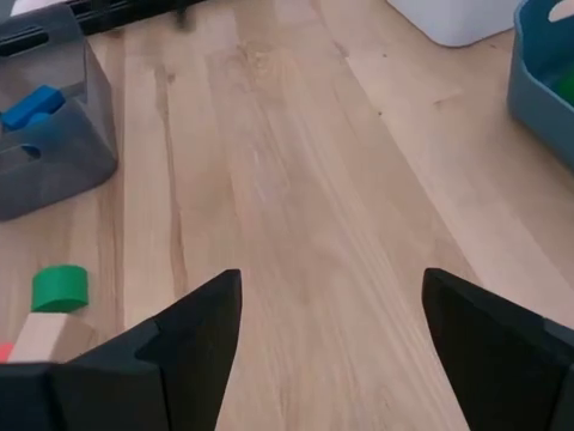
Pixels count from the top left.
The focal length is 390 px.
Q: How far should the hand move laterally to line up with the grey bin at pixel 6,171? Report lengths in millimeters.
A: From here, 236 millimeters to the left.
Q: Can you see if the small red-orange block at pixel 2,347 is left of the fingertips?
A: yep
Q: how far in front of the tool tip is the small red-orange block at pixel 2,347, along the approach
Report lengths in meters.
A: 0.111 meters or so.
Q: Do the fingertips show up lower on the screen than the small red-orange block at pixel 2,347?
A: Nope.
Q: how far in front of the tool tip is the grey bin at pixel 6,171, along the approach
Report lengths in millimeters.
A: Approx. 197 millimeters.
